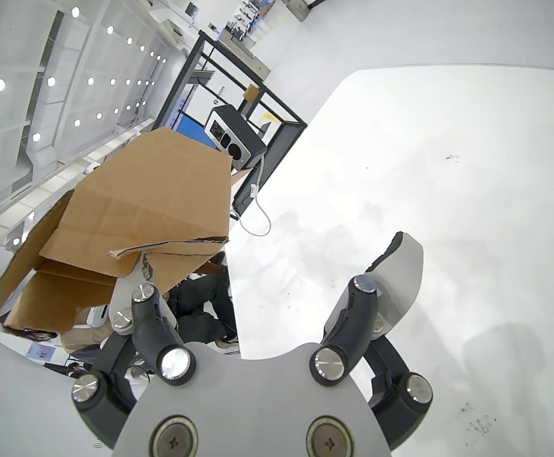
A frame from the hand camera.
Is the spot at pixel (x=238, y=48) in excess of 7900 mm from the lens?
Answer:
No
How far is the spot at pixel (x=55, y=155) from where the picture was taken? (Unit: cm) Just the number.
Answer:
459.8
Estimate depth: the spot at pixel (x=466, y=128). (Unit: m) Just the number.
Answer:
0.225
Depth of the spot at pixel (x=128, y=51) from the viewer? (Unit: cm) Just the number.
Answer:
456.4
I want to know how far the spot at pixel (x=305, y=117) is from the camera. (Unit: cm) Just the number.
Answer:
192.5
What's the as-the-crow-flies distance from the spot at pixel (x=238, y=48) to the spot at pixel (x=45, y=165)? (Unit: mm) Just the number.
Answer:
4770
